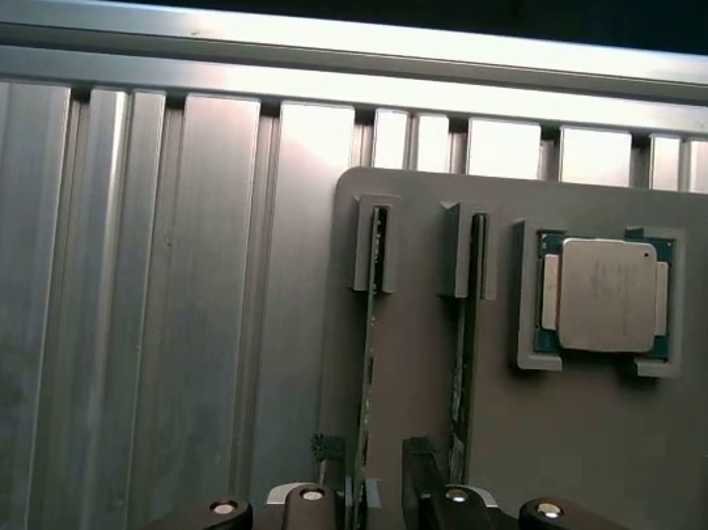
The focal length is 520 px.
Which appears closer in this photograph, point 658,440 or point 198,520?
point 198,520

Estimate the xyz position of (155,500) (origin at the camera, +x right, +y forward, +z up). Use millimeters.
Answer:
(-80, 207, -95)

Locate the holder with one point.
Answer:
(560,457)

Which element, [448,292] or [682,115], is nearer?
[448,292]

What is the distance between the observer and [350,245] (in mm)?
209

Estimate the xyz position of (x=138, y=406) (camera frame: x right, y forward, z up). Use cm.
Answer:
(-8.7, 20.8, -5.7)

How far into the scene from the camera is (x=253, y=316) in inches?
8.34

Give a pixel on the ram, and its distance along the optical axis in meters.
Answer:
(369, 325), 0.182 meters

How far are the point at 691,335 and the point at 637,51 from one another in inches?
4.87

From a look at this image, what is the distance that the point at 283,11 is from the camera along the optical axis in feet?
3.476

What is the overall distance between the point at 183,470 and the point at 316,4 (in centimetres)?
106.3

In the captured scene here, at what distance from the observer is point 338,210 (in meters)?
0.210

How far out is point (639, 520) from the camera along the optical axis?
209 mm

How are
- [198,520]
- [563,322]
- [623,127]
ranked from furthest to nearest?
[623,127] → [563,322] → [198,520]

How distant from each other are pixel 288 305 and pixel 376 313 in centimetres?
3.6

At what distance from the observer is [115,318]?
20.9cm

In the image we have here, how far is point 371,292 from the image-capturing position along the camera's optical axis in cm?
18.0

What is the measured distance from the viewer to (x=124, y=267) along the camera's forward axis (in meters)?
0.210

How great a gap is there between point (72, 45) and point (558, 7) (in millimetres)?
1146
